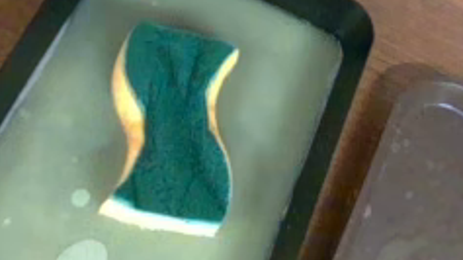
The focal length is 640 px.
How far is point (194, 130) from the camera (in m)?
0.363
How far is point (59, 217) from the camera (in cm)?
35.3
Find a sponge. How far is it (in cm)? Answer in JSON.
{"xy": [174, 65], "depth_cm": 37.0}
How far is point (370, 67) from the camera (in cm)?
45.3
